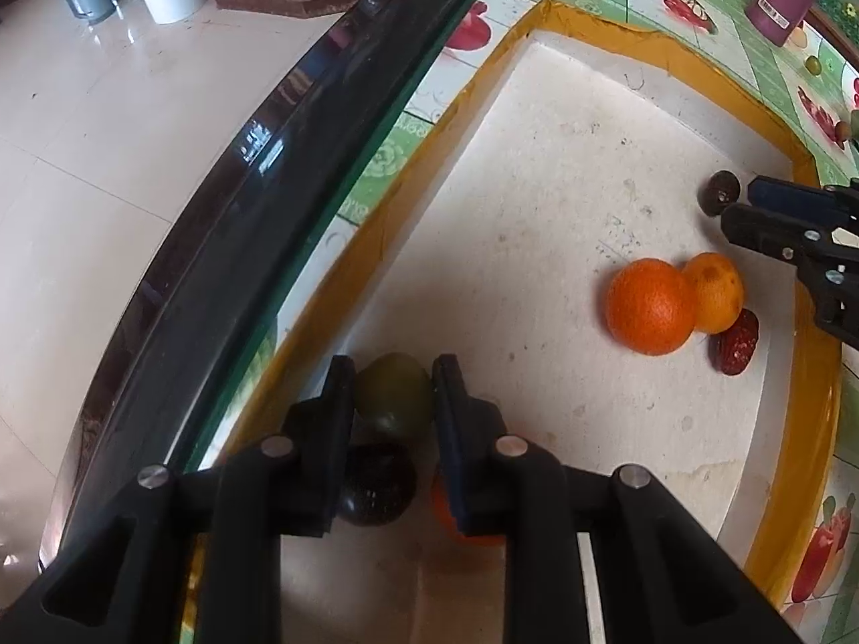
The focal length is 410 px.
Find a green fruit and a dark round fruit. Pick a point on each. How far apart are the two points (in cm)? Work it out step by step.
Green fruit: at (395, 396), depth ~ 11.4 cm
Dark round fruit: at (376, 483), depth ~ 10.0 cm
Offset across the image ~ 2.2 cm
Depth offset = 11.4 - 10.0 = 1.4 cm
Total distance = sqrt(offset across the image**2 + depth offset**2) = sqrt(2.2**2 + 1.4**2) = 2.6 cm
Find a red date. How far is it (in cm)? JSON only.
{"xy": [736, 351], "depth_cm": 11.8}
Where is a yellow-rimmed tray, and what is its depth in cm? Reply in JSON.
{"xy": [599, 29], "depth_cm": 17.0}
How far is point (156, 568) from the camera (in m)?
0.045
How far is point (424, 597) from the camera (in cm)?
10.0
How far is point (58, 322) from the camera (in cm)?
85.2
